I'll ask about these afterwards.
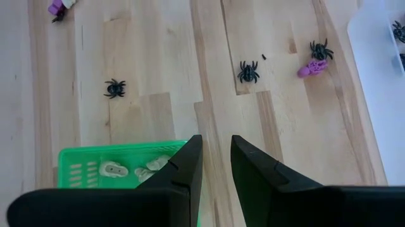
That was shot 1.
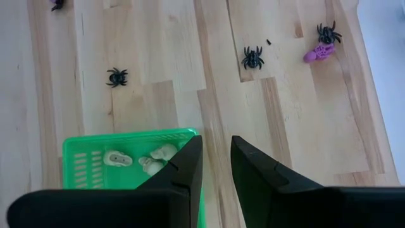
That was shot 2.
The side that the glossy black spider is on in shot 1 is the left.
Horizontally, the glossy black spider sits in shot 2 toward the left.
